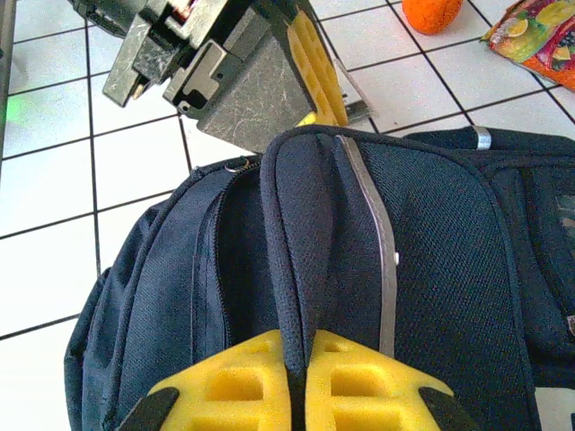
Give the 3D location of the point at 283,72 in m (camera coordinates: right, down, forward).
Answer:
(-0.002, -0.059, 0.142)

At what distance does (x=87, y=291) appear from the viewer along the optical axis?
0.32 metres

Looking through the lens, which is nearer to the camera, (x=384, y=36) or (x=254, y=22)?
(x=254, y=22)

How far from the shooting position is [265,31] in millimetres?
136

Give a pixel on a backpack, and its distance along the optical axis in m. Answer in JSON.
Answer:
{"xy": [431, 269], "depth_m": 0.155}

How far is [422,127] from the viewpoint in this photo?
0.38 m

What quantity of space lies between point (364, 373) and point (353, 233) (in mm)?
70

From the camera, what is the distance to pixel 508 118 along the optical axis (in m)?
0.38

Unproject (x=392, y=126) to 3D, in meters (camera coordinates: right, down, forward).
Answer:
(0.113, -0.100, 0.380)

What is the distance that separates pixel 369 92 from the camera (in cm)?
40.3

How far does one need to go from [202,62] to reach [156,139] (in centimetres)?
26.6

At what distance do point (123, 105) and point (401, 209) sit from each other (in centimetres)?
12.4

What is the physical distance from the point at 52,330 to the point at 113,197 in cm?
13.3

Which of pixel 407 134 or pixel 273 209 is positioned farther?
pixel 407 134

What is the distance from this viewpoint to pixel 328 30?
1.483 ft

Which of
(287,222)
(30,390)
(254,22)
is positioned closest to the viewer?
(287,222)

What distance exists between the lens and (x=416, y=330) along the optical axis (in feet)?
0.48

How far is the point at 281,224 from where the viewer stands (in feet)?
0.31
